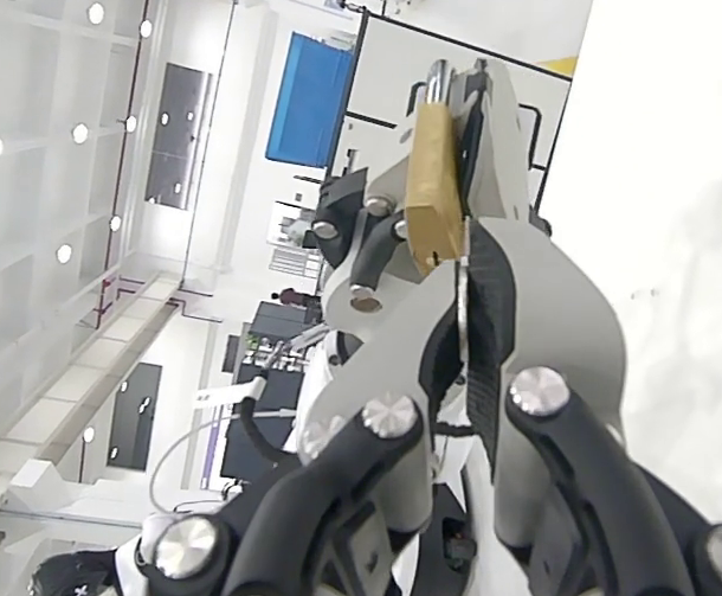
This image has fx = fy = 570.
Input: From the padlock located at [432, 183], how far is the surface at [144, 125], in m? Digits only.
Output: 6.81
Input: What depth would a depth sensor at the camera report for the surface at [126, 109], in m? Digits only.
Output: 6.23
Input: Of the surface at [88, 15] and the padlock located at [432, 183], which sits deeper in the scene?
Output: surface at [88, 15]
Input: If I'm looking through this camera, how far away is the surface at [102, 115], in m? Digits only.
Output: 5.98
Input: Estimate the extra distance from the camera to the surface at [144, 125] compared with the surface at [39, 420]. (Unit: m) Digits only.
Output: 0.90
